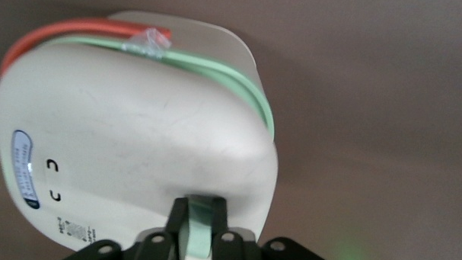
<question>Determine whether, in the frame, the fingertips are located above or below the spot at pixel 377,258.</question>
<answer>above</answer>
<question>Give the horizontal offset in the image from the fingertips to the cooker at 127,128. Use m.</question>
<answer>left 0.039 meters</answer>
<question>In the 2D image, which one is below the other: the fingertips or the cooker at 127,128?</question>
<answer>the fingertips</answer>
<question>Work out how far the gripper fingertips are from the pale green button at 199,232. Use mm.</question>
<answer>roughly 14 millimeters</answer>
